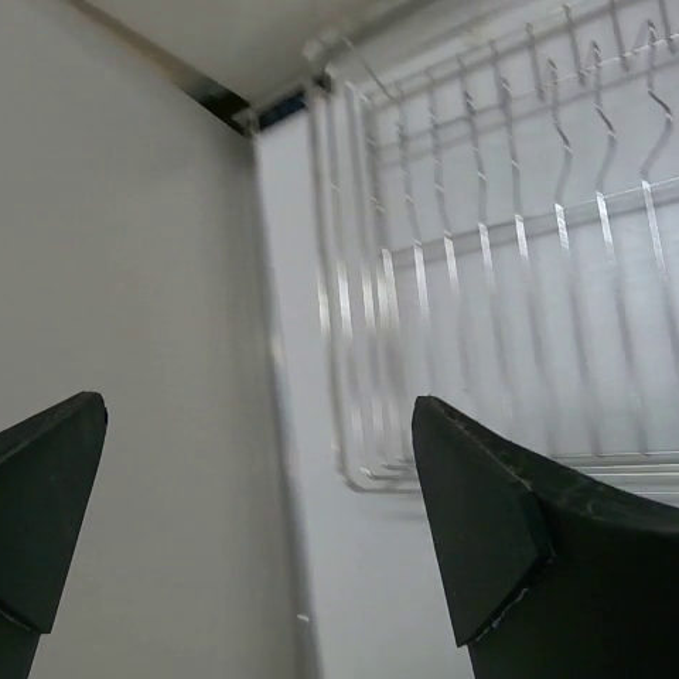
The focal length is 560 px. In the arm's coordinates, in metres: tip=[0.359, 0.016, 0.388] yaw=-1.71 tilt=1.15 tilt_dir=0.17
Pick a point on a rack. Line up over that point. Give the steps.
Rack: at (541, 255)
Going straight down, the gripper lands at: (532, 426)
Gap right in the picture ≈ 0.017 m
Gap up in the picture ≈ 0.142 m
Picture right, in the arm's axes = (cos(yaw), sin(yaw)) = (cos(-1.71), sin(-1.71)) = (-0.139, -0.990)
Picture up, in the arm's axes = (-sin(yaw), cos(yaw)) = (0.990, -0.139)
Move = gap right × picture right + gap up × picture up = 0.017 × (-0.139, -0.990) + 0.142 × (0.990, -0.139) = (0.138, -0.037) m
New position = tip + move = (0.359, 0.016) + (0.138, -0.037) = (0.497, -0.021) m
Length of the move = √(0.138² + (-0.037)²) = 0.143 m
Lined up before moving (within 0.02 m)? 0.143 ≥ 0.02, so no
